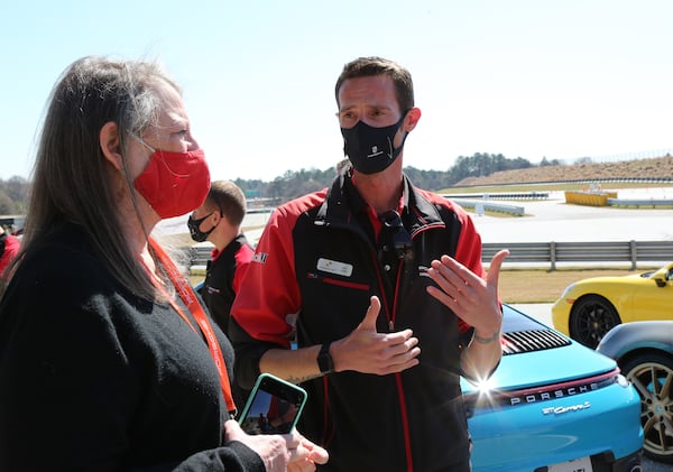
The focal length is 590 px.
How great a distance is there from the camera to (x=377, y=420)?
229 cm

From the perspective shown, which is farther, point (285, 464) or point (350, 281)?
point (350, 281)

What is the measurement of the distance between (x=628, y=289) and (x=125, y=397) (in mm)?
7492

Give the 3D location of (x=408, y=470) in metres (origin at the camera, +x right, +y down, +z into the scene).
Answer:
(0.28, 0.90, 2.26)

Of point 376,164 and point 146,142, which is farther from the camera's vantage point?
point 376,164

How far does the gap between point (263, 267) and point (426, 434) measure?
3.11 ft

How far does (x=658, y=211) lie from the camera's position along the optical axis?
44.5m

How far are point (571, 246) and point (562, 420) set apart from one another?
16.3 metres

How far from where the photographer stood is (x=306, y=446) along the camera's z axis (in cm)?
178

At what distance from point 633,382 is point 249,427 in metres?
4.61

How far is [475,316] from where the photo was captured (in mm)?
2301

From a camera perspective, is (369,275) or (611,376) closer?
(369,275)

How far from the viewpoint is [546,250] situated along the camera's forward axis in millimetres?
18844

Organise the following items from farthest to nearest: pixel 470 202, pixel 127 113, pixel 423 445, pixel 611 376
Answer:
pixel 470 202
pixel 611 376
pixel 423 445
pixel 127 113

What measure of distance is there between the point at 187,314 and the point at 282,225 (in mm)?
899

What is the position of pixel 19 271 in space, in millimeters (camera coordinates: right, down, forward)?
(-696, 79, 1297)

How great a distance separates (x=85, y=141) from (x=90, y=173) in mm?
83

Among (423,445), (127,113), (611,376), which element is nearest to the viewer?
(127,113)

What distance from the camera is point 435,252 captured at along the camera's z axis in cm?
254

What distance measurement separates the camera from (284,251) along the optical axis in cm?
251

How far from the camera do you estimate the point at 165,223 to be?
2.19 meters

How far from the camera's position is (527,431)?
3557mm

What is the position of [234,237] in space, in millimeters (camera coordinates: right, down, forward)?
(-795, 9, 4625)
